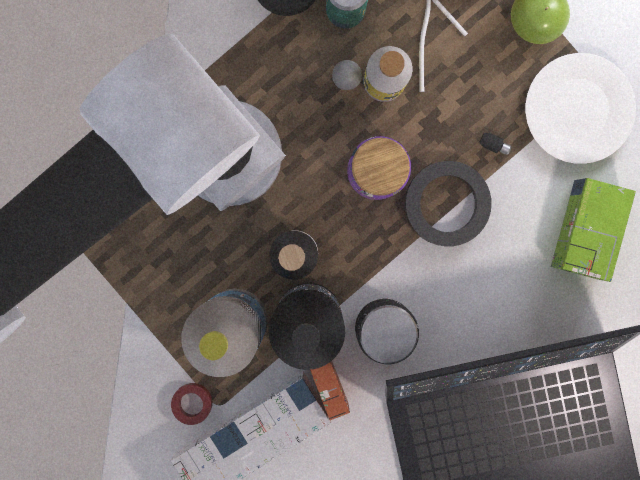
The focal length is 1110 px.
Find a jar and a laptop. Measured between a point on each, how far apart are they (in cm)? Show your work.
Jar: at (379, 168), depth ~ 138.2 cm
Laptop: at (518, 416), depth ~ 149.1 cm
Difference across the image ~ 38.0 cm
Depth difference = 149.1 - 138.2 = 10.9 cm
Distance = sqrt(difference across the image**2 + depth difference**2) = sqrt(38.0**2 + 10.9**2) = 39.5 cm
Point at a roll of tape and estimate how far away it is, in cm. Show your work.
Position in the image: (478, 194)
Edges: (405, 204), (491, 204)
Span in pixels = 491 - 405 = 86 px
Actual span ~ 11.5 cm
Depth = focal length * actual span / span in pixels = 1110 * 11.5 / 86 = 148.4 cm
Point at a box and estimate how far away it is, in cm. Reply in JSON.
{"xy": [331, 391], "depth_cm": 142.0}
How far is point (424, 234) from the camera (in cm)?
147.6
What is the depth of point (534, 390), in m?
1.491
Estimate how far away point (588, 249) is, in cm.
142.5
